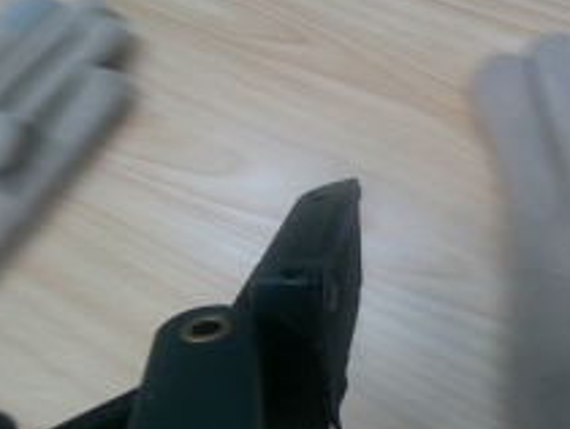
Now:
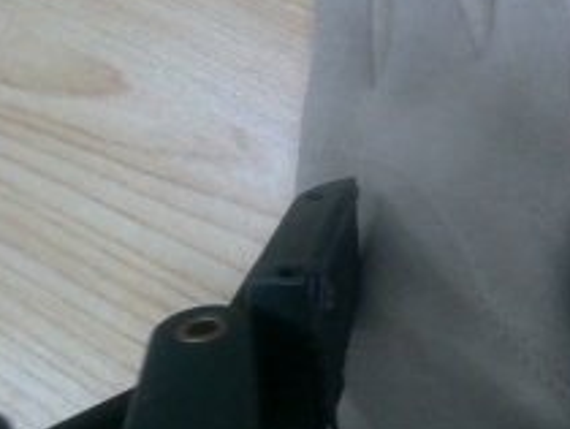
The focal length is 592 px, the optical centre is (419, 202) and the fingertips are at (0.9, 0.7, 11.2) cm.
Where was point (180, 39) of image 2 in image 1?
[400, 189]
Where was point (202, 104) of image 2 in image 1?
[424, 236]
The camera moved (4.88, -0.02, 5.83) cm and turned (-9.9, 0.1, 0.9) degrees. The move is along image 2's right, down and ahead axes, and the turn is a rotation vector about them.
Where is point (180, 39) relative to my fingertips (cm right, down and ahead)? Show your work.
Match in image 1: (400, 189)
Lens distortion: small
Corrected for the turn = (400, 189) rotated by (9.9, -0.1, -0.9) degrees = (398, 86)
Shift in x = 398 - 180 = 218 px
Pixels from centre = 398 - 419 = -21 px
Depth = (focal length * move right - pixels from centre * move ahead) / shift = (592 * 4.88 - (-21) * 5.83) / 218 = (2888.96 - (-122.43)) / 218 = 3011.39 / 218 = 13.8 cm
Right of the camera = (x - centre x) * depth / focal length = (180 - 419) * 13.8 / 592 = -5.6 cm
Down from the camera = (y - centre y) * depth / focal length = (39 - 202) * 13.8 / 592 = -3.8 cm
Offset = (right, down, depth) - fingertips = (-5.6, -3.8, 13.8) - (0.9, 0.7, 11.2) = (-6.5, -4.5, 2.6) cm
Between the fingers? no
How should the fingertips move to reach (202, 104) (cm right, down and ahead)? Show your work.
Match in image 1: (424, 236)
Lens distortion: small
Corrected for the turn = (424, 236) rotated by (9.9, -0.1, -0.9) degrees = (423, 133)
Shift in x = 423 - 202 = 221 px
Pixels from centre = 423 - 419 = 4 px
Depth = (focal length * move right - pixels from centre * move ahead) / shift = (592 * 4.88 - 4 * 5.83) / 221 = (2888.96 - 23.32) / 221 = 2865.64 / 221 = 13.0 cm
Right of the camera = (x - centre x) * depth / focal length = (202 - 419) * 13.0 / 592 = -4.8 cm
Down from the camera = (y - centre y) * depth / focal length = (104 - 202) * 13.0 / 592 = -2.2 cm
Offset = (right, down, depth) - fingertips = (-4.8, -2.2, 13.0) - (0.9, 0.7, 11.2) = (-5.7, -2.9, 1.8) cm
Between the fingers? no
